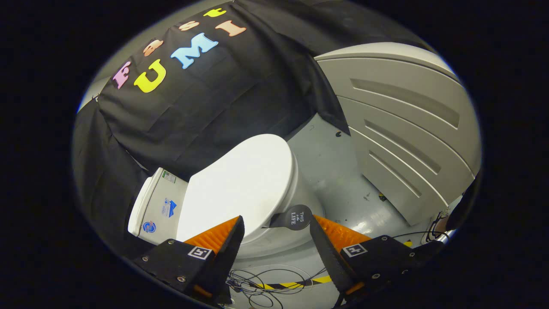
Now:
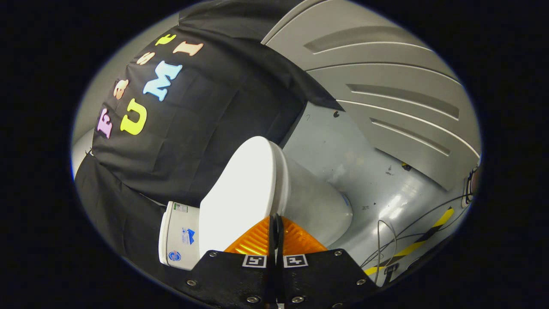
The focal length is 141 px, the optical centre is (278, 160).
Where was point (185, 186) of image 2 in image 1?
[174, 156]
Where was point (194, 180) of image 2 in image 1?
[183, 153]
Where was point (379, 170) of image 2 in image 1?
[358, 194]
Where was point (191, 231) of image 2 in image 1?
[173, 204]
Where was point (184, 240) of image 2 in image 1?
[163, 211]
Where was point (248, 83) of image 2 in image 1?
[271, 78]
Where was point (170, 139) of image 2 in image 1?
[176, 107]
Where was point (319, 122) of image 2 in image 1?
[320, 136]
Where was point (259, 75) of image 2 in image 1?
[284, 74]
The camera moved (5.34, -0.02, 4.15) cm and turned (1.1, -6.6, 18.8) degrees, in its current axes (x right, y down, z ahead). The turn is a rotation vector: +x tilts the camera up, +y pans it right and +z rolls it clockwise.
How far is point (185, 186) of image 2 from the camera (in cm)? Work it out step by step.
In image 1: (174, 156)
Lens distortion: too large to triangulate
Estimated depth ≈ 98.7 cm
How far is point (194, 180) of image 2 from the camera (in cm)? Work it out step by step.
In image 1: (183, 153)
Lens distortion: too large to triangulate
Estimated depth ≈ 101.1 cm
